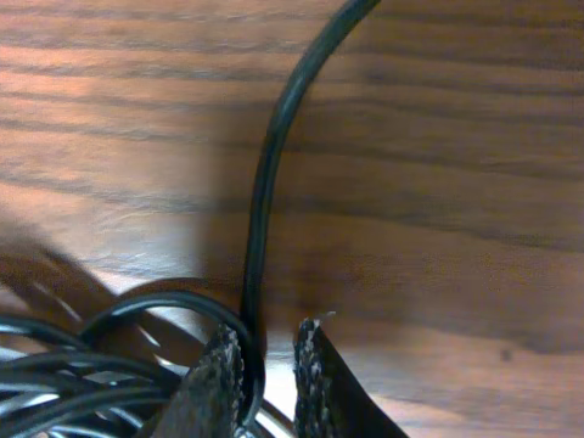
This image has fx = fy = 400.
Measured from the camera, pixel <326, 123> is 9.5 cm away.
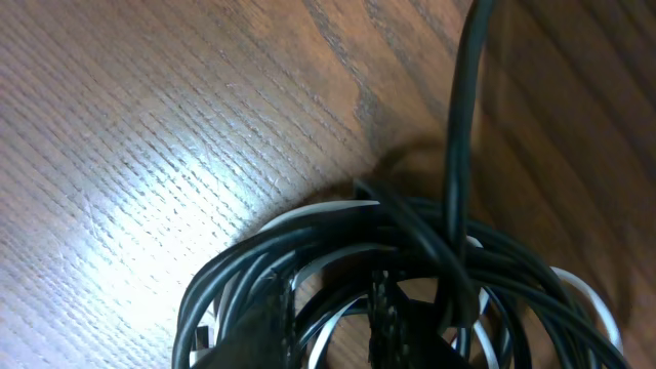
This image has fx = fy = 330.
Measured from the camera, pixel <152, 194> is 11.4 cm away.
